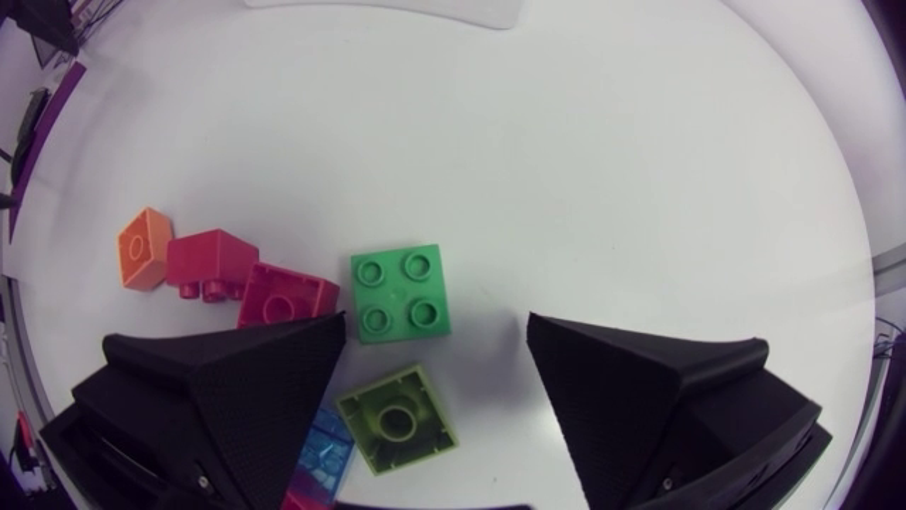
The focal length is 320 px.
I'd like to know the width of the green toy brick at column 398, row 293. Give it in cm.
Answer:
~3.1 centimetres
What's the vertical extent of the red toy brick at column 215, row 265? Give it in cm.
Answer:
~3.1 centimetres
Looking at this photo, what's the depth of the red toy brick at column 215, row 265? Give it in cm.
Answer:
~9.7 centimetres
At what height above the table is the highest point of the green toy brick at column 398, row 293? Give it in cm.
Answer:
~2.2 centimetres
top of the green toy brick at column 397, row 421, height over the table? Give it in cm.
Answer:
~2.3 centimetres
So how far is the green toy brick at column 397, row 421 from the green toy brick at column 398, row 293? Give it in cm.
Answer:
~4.4 centimetres
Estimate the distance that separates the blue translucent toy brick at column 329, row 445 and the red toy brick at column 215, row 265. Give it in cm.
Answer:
~7.8 centimetres
